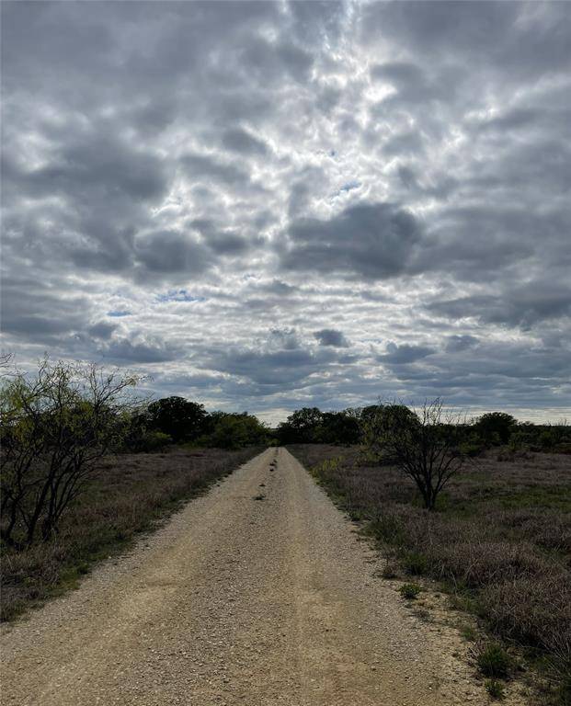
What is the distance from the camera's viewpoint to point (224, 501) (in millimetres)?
19156

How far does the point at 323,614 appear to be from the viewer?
287 inches

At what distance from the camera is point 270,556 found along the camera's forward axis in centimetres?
1093

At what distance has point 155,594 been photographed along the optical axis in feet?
27.0

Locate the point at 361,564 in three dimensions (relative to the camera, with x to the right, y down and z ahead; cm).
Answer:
(162, 450, 1008)

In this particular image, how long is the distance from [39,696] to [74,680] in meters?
0.37

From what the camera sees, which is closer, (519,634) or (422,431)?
(519,634)

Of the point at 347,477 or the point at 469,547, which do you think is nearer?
the point at 469,547

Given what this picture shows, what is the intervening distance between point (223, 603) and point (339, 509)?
1014 centimetres

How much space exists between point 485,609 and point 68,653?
19.2 ft

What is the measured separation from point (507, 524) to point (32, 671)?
1302cm

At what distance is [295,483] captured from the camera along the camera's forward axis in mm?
26938

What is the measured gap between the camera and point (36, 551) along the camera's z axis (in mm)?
10445

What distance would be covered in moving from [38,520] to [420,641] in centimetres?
1281

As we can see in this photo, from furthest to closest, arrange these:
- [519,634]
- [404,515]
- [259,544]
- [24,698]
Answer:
1. [404,515]
2. [259,544]
3. [519,634]
4. [24,698]

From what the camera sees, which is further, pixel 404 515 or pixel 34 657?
pixel 404 515

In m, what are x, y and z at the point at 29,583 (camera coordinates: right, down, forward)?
(-4.67, 4.21, 8.66)

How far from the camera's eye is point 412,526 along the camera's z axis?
12.7 metres

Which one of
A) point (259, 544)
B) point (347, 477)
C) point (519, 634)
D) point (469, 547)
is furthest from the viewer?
point (347, 477)

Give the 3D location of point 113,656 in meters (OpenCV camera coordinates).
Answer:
(-2.15, 3.80, 5.93)

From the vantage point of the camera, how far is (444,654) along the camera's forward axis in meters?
5.93

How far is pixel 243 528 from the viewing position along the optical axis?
14.0 meters

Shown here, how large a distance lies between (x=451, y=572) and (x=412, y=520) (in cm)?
487
